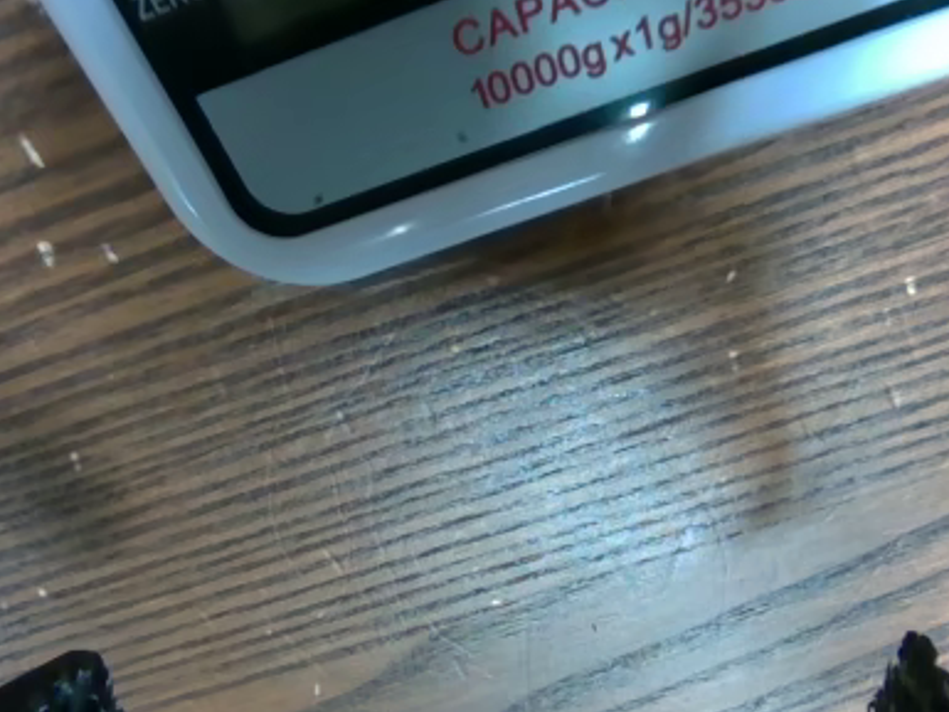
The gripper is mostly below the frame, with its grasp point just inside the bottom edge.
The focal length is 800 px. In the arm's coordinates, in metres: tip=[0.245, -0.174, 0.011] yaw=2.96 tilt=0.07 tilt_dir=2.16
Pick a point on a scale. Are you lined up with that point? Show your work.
Scale: pixel (368, 114)
Going straight down, the gripper lands at: (496, 577)
Offset right in the image ≈ -0.012 m
Offset up in the image ≈ 0.065 m
Image right, in the arm's axes = (cos(yaw), sin(yaw)) = (cos(2.96), sin(2.96)) = (-0.984, 0.181)
Image up, in the arm's axes = (-sin(yaw), cos(yaw)) = (-0.181, -0.984)
Move = offset right * image right + offset up * image up = -0.012 * (-0.984, 0.181) + 0.065 * (-0.181, -0.984) = (0.000, -0.066) m
Target = tip + move = (0.245, -0.174) + (0.000, -0.066) = (0.245, -0.240) m
Distance to move = sqrt(0.000^2 + (-0.066)^2) = 0.066 m
Lined up (within 0.02 m)? 0.066 >= 0.02, so no
